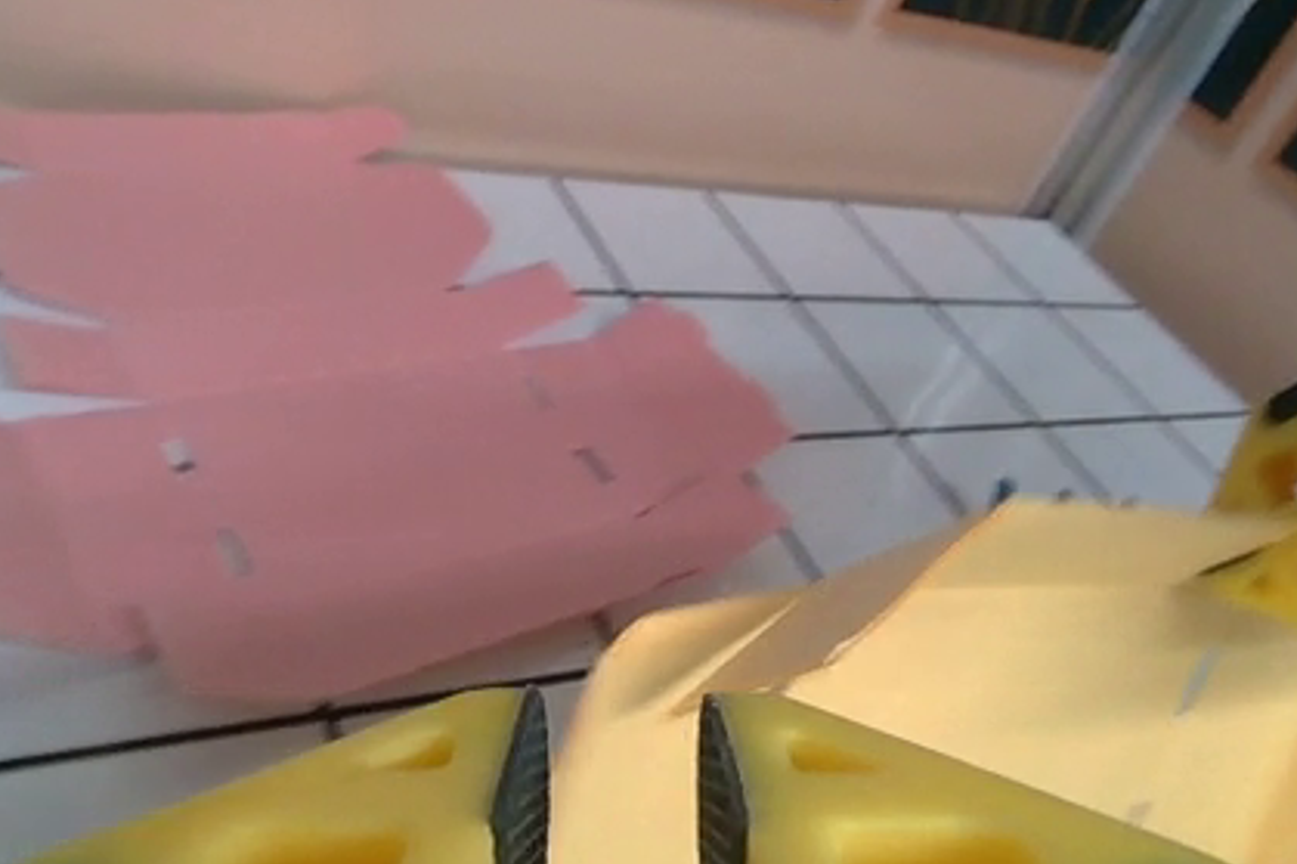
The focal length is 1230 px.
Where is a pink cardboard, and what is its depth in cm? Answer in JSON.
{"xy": [174, 354], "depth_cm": 44.1}
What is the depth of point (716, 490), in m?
0.469
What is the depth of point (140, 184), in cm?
51.4
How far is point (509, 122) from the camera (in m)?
0.664
